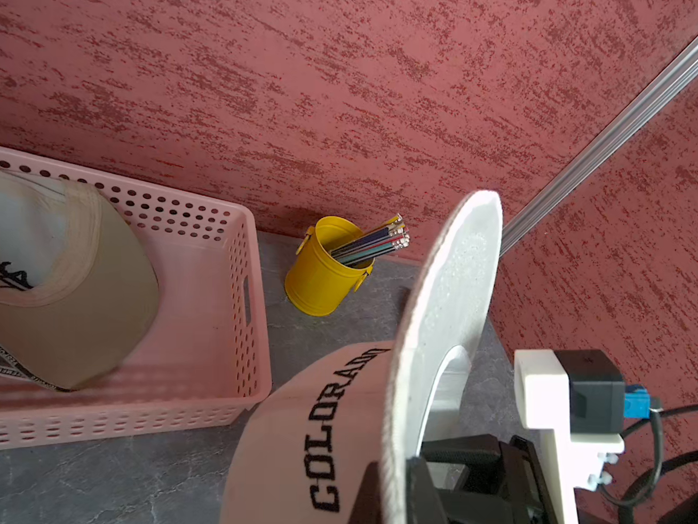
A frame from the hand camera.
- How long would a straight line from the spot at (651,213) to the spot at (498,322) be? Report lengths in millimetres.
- Looks like 380 mm.
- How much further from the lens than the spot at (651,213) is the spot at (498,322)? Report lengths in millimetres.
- 247 mm farther.
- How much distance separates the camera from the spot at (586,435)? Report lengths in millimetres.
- 157 mm, roughly.
